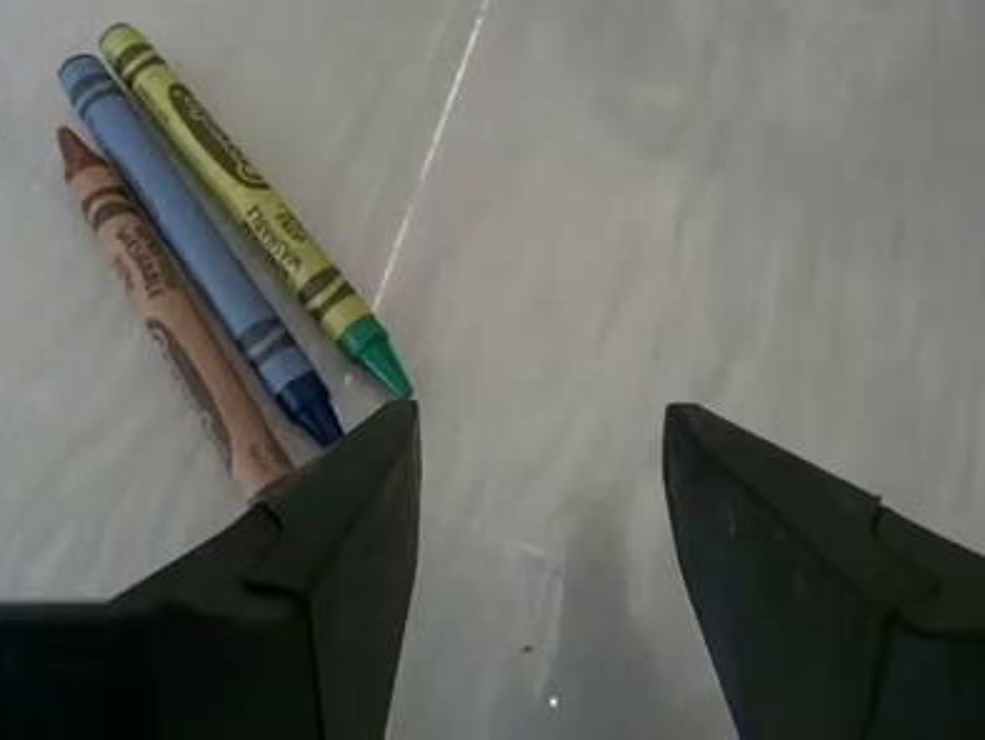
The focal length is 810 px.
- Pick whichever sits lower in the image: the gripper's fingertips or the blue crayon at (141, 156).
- The gripper's fingertips.
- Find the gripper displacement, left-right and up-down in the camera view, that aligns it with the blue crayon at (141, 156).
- 7 cm to the left; 3 cm up.
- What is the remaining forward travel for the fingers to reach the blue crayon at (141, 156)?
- Roughly 5 cm.
